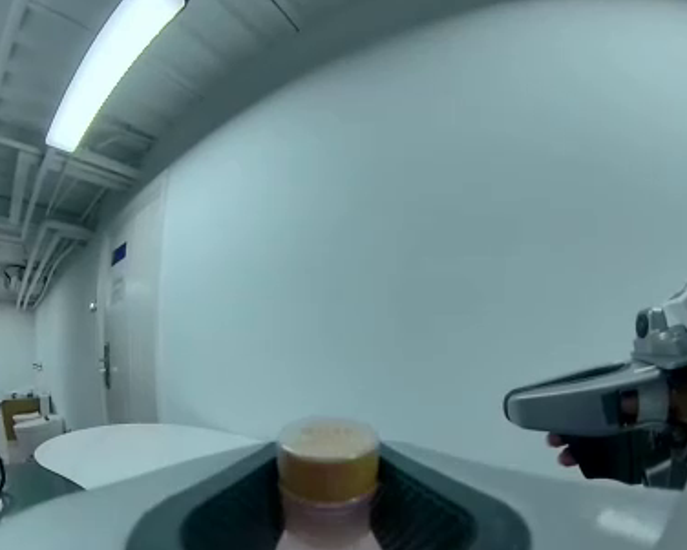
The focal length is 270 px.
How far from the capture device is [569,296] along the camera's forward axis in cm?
52.3

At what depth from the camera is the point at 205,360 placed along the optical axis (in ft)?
3.17

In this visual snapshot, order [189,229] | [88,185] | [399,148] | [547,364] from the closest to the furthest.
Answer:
1. [547,364]
2. [399,148]
3. [189,229]
4. [88,185]

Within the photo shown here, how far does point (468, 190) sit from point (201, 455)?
3.365ft

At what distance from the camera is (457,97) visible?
2.331ft

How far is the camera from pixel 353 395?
0.69 meters

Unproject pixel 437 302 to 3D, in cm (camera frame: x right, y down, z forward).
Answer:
(22.8, 6.4, 65.0)

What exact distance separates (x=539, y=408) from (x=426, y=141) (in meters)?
0.75

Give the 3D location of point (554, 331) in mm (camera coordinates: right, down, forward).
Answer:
(467, 112, 525)

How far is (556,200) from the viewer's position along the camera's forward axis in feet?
1.86

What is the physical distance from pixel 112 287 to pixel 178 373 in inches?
41.72

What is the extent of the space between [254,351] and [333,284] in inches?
14.31

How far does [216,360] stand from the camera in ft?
3.08

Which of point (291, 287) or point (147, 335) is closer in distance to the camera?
point (291, 287)

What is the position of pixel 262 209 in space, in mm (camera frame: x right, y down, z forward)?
(-289, -241, 959)

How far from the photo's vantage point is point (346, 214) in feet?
2.64

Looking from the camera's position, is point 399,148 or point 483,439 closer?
point 483,439

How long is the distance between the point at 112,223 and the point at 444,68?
2.26 meters

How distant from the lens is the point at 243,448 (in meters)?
0.72

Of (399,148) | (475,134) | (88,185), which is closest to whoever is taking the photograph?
(475,134)

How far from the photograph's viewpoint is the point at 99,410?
1453 mm

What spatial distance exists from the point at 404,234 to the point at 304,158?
0.46m

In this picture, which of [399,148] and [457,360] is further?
[399,148]
